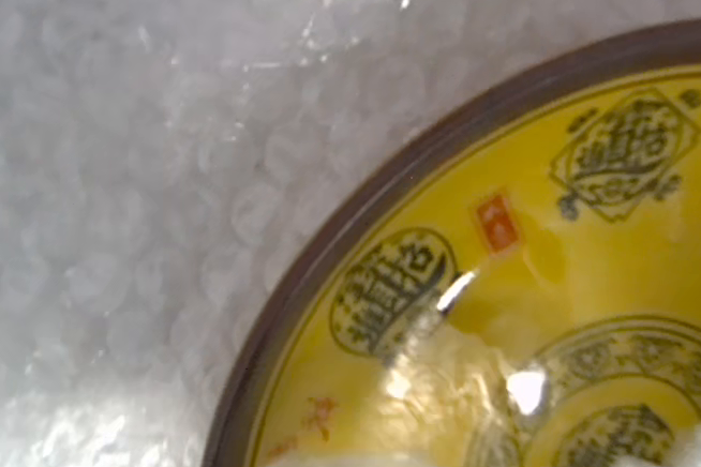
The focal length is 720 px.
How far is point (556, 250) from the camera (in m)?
0.117
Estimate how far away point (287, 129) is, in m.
0.115
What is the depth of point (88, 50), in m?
0.110
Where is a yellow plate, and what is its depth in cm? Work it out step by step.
Pixel: (525, 312)
Endpoints: (418, 138), (665, 459)
Size in pixels = sqrt((665 - 418)^2 + (459 - 138)^2) = 405 px
Real size ≈ 7.0 cm
Depth = focal length * real size / size in pixels = 720 * 7.0 / 405 = 12.4 cm
